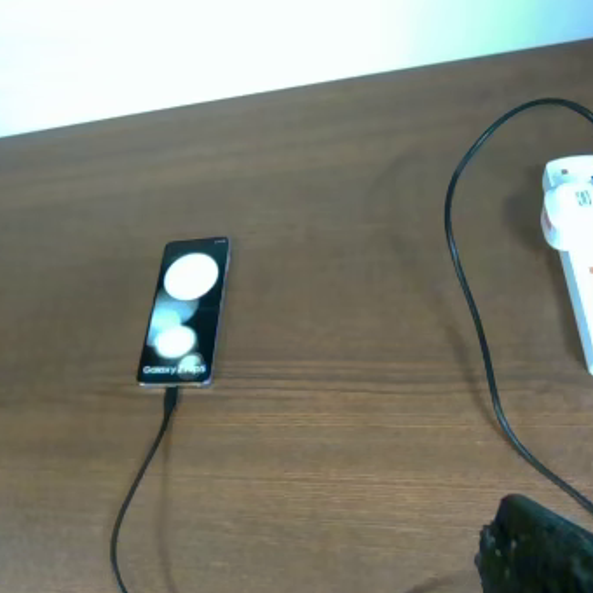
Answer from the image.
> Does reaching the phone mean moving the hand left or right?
left
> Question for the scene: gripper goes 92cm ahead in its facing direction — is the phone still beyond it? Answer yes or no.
No.
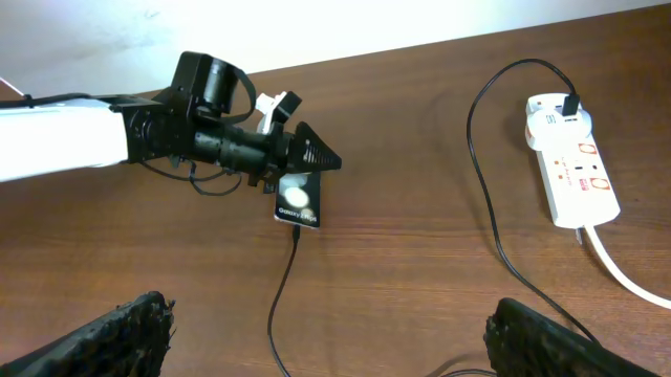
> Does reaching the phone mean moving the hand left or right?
left
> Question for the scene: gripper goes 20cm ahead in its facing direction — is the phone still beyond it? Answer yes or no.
Yes.
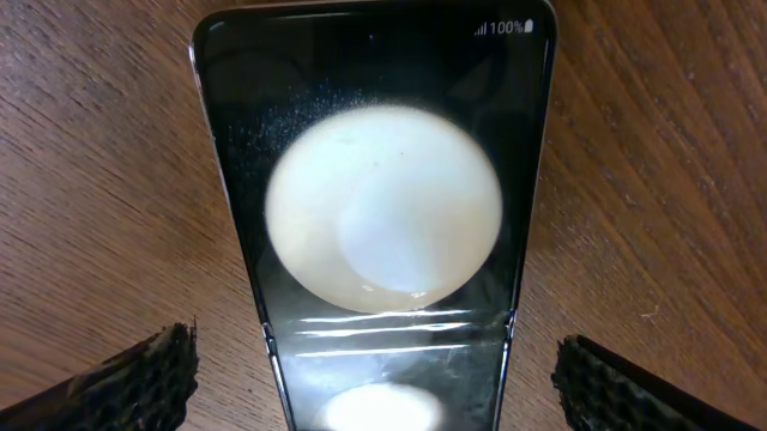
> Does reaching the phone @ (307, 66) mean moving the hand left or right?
left
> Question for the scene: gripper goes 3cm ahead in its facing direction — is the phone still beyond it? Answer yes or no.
No.
